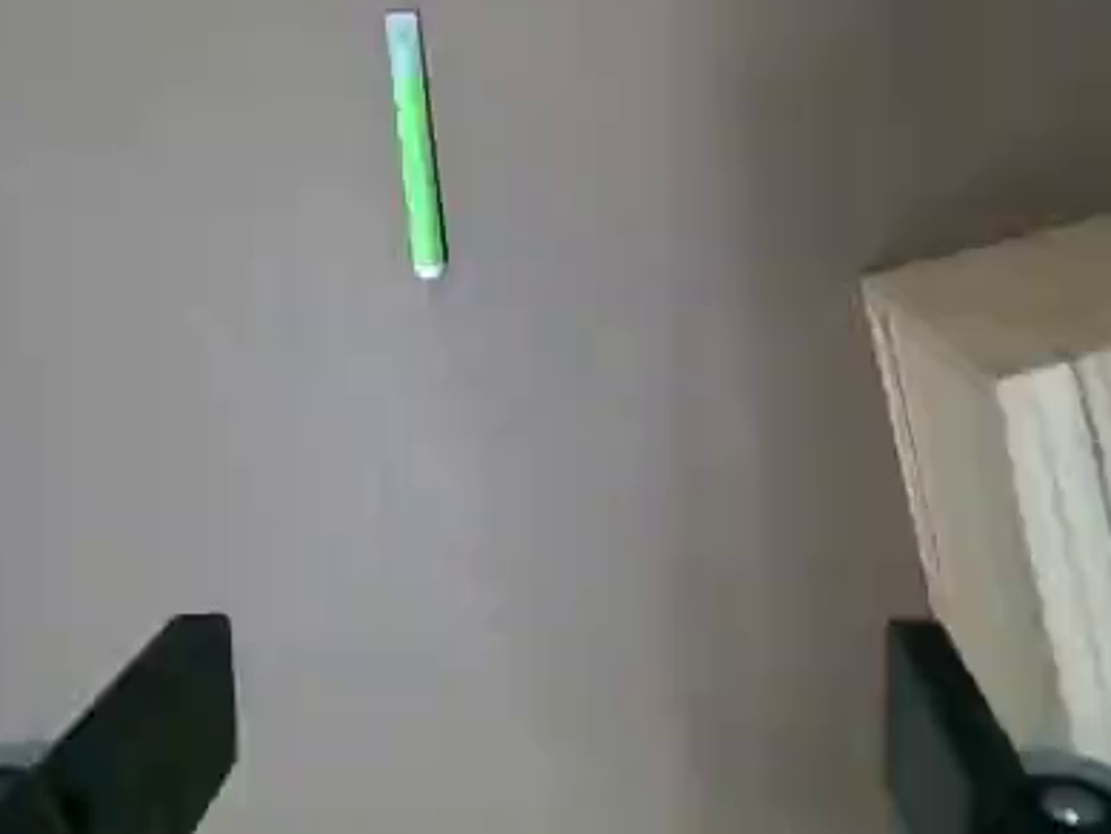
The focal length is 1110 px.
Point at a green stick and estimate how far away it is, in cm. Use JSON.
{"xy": [415, 141], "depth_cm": 56.3}
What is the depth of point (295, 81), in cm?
55.9
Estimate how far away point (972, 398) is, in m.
0.41
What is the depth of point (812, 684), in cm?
60.8
